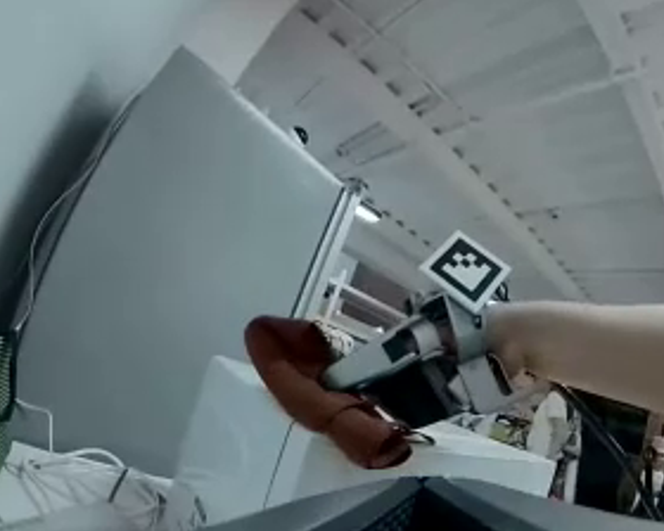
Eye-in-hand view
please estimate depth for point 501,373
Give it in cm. 27.8 centimeters.
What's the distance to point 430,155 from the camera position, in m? 2.684 meters.
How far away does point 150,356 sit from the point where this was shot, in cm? 64.7 centimeters.
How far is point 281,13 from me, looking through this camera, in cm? 147.0 centimeters.
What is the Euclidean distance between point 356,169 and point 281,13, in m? 2.258 meters.
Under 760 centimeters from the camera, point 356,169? Yep.
